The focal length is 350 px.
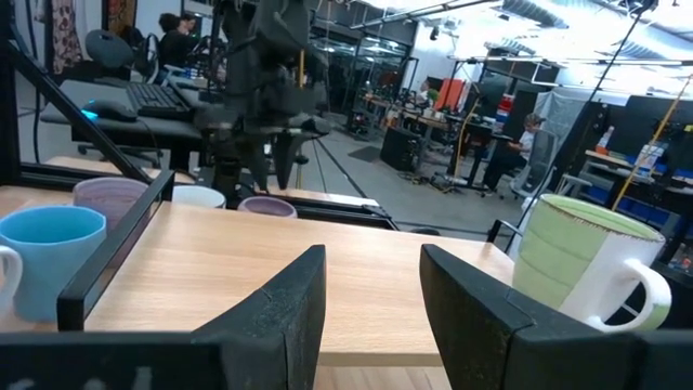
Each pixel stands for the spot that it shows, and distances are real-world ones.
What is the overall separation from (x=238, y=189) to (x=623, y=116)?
127.21 inches

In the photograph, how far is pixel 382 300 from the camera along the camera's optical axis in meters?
0.292

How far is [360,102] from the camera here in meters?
4.750

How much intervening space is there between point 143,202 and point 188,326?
11.3 centimetres

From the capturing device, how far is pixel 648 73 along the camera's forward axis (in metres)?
3.946

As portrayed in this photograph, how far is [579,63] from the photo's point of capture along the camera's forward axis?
424.4cm

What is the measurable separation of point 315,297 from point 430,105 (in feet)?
14.864

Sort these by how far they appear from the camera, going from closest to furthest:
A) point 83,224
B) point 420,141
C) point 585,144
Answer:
point 83,224
point 585,144
point 420,141

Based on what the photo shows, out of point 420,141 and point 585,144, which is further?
point 420,141

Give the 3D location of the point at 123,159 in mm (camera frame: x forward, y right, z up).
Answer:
(616, -387, 65)

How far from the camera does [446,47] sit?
456.2 centimetres

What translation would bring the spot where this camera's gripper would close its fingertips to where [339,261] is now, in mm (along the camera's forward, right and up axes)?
(223, -14, -43)

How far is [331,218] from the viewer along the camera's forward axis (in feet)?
2.508

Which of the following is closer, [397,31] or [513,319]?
[513,319]

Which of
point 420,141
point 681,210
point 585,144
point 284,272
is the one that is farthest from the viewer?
point 420,141

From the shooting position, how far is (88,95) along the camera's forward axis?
98.1 cm

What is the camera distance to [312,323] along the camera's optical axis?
0.080 meters

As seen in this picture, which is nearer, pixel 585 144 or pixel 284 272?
pixel 284 272

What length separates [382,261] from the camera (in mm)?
352

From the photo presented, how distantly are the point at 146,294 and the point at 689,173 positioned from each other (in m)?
2.890

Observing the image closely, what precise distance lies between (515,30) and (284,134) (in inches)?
194.50

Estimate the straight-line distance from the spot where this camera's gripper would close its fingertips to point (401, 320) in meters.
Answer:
0.185

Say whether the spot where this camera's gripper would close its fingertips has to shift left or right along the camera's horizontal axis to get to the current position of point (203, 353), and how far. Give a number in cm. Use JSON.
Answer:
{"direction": "left", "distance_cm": 2.4}

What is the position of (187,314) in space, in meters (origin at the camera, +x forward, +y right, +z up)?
(0.223, -0.099, -0.076)

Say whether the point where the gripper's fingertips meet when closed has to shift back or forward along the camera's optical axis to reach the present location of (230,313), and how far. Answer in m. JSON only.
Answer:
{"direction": "back", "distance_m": 0.046}

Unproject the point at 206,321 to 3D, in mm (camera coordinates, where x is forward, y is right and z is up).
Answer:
(223, -87, -79)

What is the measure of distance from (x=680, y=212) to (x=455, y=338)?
120.66 inches
